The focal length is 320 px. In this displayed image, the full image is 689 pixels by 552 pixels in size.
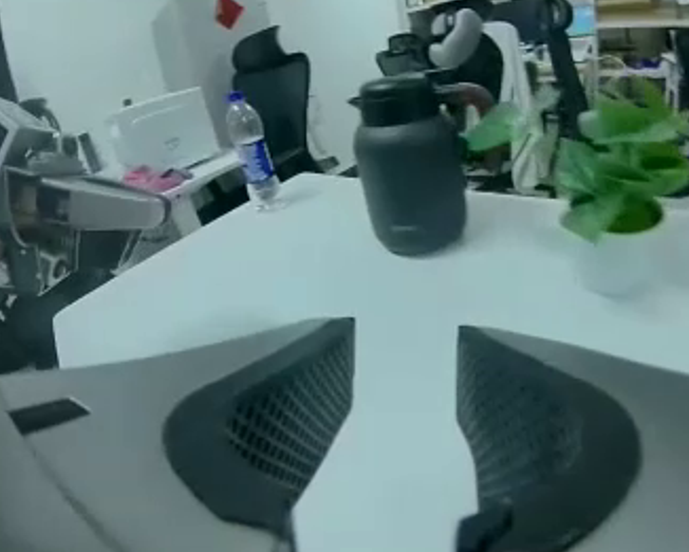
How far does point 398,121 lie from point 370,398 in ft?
0.89

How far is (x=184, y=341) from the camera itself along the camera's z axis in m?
0.39

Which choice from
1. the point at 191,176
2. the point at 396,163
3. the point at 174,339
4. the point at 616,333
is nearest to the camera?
the point at 616,333

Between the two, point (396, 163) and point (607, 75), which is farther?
point (607, 75)

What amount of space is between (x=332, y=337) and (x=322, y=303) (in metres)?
0.28

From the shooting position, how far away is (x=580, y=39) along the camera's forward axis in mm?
1513

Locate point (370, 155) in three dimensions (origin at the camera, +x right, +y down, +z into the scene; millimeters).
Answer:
(28, -136, 346)

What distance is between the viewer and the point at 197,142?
39.36 inches

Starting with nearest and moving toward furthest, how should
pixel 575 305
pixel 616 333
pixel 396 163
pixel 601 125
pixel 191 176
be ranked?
pixel 601 125 → pixel 616 333 → pixel 575 305 → pixel 396 163 → pixel 191 176

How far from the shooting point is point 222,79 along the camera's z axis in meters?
1.34

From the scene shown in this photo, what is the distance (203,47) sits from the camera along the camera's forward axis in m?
1.22

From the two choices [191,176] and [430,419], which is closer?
[430,419]

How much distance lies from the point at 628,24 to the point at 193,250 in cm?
311.4

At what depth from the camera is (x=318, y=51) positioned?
2.04 meters

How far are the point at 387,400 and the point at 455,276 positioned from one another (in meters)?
0.16

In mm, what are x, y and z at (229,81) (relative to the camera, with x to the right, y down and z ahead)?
(-614, -911, 1365)

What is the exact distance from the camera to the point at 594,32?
144.9 centimetres

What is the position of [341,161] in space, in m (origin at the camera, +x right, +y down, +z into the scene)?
(-0.046, -0.953, 2.598)

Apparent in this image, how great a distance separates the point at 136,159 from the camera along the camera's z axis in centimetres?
90.8

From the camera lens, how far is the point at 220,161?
1.02 meters

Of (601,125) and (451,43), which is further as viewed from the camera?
(451,43)

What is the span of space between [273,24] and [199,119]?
136.5 cm

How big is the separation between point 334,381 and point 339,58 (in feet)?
8.99
